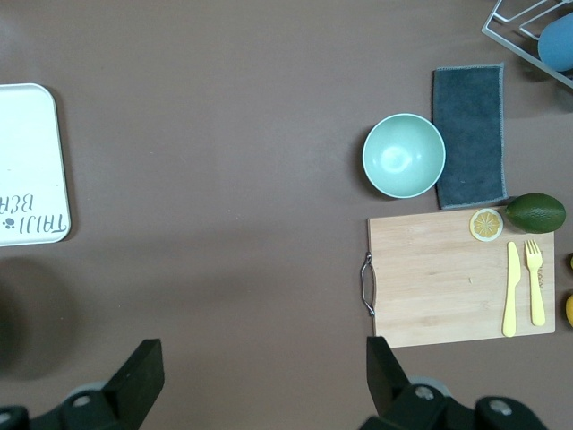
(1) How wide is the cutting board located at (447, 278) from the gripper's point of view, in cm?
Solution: 32.3 cm
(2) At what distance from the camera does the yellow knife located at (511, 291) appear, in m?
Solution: 0.611 m
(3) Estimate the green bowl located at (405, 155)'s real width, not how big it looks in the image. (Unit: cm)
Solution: 13.2 cm
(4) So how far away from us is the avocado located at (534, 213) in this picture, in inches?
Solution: 21.3 in
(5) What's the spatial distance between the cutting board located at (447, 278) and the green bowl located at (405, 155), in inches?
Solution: 9.0 in
